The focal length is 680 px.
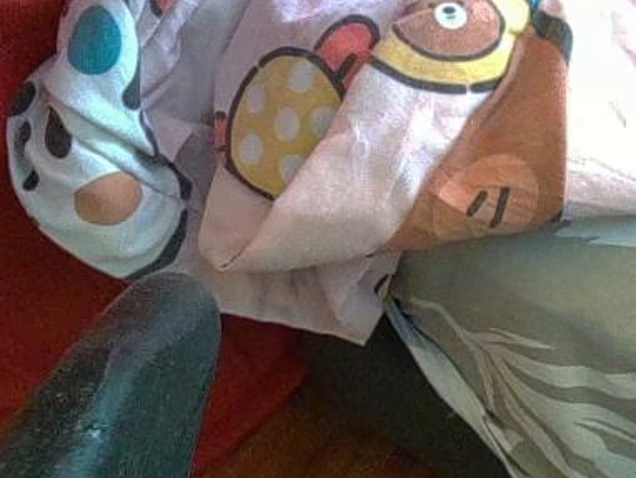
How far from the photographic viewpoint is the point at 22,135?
0.312m

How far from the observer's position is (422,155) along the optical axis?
26.6 centimetres

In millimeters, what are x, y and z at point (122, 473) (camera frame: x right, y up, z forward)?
(-19, -23, 67)

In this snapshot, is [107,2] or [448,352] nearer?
[107,2]

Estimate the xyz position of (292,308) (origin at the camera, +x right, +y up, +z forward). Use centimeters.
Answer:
(-1.4, -3.8, 36.7)

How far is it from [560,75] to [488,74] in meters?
0.029

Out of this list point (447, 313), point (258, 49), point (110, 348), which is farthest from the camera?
point (447, 313)

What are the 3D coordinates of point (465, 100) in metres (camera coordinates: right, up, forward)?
(0.058, 0.055, 0.266)

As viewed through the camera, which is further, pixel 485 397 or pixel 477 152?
pixel 485 397

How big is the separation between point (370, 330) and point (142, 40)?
189 mm

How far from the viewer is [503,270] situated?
0.321 metres

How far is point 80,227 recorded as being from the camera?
32.3 centimetres

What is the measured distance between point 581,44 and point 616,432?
198mm

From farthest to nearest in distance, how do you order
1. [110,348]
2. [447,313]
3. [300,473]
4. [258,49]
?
[300,473]
[447,313]
[258,49]
[110,348]

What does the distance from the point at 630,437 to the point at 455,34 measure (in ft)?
0.727

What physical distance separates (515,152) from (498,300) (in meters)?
0.099

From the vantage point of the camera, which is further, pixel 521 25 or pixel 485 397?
pixel 485 397

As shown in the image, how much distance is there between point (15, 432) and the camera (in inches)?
2.56

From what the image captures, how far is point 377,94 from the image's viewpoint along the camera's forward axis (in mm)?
269

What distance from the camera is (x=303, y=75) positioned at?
0.292m

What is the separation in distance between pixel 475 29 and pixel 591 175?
0.248 feet

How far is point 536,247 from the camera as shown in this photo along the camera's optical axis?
306 millimetres

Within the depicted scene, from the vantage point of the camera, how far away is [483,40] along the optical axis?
271 millimetres
